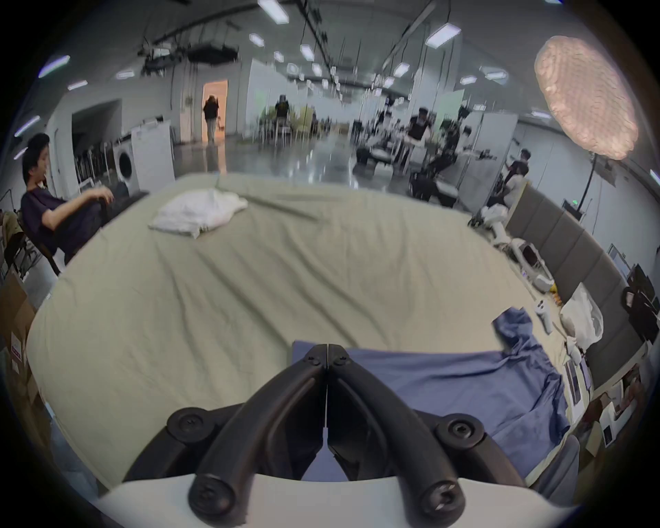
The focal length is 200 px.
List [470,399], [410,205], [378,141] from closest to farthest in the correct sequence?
[470,399], [410,205], [378,141]

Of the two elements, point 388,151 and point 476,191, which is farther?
point 388,151

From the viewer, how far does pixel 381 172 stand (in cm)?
306.9

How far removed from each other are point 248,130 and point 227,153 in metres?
2.392

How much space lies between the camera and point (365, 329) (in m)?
0.303

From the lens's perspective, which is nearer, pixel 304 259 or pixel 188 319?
pixel 188 319

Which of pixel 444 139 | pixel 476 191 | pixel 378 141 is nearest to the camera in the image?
pixel 444 139

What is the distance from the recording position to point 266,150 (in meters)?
3.785

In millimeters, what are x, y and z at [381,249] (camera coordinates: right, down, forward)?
(130, -39, 485)

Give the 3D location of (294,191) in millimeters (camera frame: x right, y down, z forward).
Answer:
(-139, -280, 705)

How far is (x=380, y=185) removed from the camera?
2660 millimetres

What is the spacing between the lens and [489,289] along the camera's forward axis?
43.7 centimetres

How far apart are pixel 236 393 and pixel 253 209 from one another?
1.644ft

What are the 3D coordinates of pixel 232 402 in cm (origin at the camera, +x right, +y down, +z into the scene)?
(-12.4, 17.4, 18.5)

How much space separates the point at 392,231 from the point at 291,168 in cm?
274.8

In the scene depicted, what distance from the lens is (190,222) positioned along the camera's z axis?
42.4 cm

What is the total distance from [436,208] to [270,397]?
3.411 ft

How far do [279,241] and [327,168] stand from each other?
9.731 ft

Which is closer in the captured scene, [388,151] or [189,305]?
[189,305]

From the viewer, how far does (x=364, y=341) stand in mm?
285

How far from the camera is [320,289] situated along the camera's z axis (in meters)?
0.353

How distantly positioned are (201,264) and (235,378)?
252 mm

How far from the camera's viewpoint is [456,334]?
31.3cm
